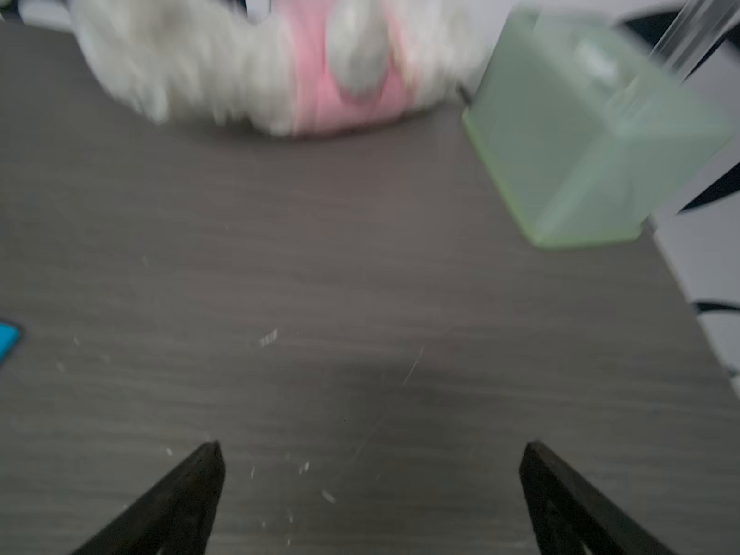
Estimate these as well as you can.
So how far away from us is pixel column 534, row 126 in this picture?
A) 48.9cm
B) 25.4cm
B
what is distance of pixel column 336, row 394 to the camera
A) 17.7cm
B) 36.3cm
A
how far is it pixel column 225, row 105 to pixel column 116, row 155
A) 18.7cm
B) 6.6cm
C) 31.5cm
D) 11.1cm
D
